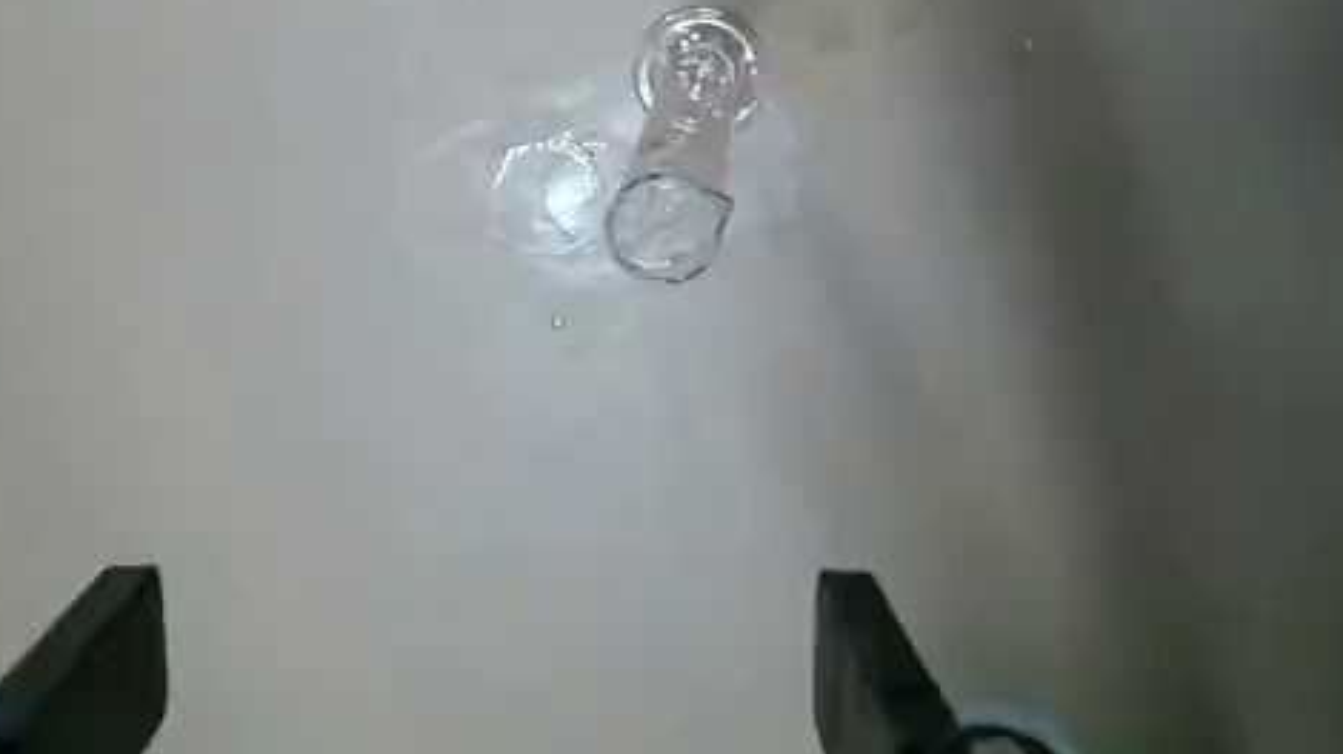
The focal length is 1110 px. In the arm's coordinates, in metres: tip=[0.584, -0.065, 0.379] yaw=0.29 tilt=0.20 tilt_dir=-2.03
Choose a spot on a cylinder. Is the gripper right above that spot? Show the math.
Cylinder: pixel (681, 141)
Where the gripper would land: (662, 117)
Gap right in the image ~ 0.008 m
Gap up in the image ~ -0.011 m
Image right, in the arm's axes = (cos(yaw), sin(yaw)) = (cos(0.29), sin(0.29)) = (0.958, 0.286)
Image up, in the arm's axes = (-sin(yaw), cos(yaw)) = (-0.286, 0.958)
Move = gap right * image right + gap up * image up = 0.008 * (0.958, 0.286) + (-0.011) * (-0.286, 0.958) = (0.011, -0.008) m
Goal = tip + move = (0.584, -0.065) + (0.011, -0.008) = (0.595, -0.073) m
Distance to move = sqrt(0.011**2 + (-0.008)**2) = 0.014 m
Lined up (within 0.02 m)? 0.014 < 0.02, so yes
